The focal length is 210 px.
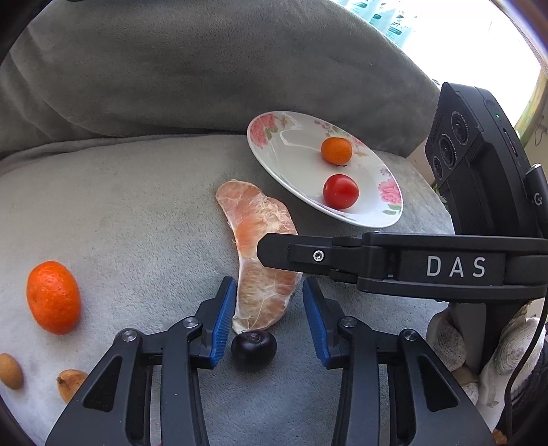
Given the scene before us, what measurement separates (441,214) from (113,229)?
1.505ft

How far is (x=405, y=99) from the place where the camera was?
0.242m

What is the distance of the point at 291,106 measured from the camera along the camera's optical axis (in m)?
0.225

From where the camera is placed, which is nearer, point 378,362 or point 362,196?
point 378,362

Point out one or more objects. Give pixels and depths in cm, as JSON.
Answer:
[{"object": "peeled pomelo segment", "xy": [248, 229], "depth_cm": 13.2}, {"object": "cushion", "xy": [120, 212], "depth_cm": 12.5}]

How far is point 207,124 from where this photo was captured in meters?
0.199

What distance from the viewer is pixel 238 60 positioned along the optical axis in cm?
14.4

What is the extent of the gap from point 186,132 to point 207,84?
0.061 m

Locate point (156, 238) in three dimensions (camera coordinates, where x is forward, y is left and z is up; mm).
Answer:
(125, 76, -7)

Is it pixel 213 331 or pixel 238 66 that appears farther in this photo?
pixel 238 66

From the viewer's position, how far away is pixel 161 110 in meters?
0.163

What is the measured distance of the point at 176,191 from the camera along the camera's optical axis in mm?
152

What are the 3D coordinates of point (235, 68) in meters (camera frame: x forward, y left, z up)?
(0.151, 0.032, 0.147)

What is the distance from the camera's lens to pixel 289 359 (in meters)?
0.106

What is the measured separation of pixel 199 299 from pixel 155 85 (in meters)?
0.183

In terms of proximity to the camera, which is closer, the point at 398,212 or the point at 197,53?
the point at 197,53

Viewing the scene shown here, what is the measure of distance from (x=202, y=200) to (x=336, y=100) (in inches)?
8.45

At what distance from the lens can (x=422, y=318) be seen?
0.147m
